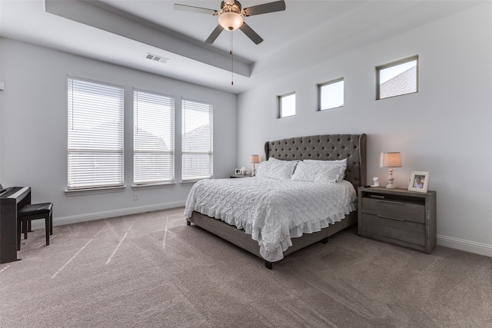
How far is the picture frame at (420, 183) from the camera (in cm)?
276.8
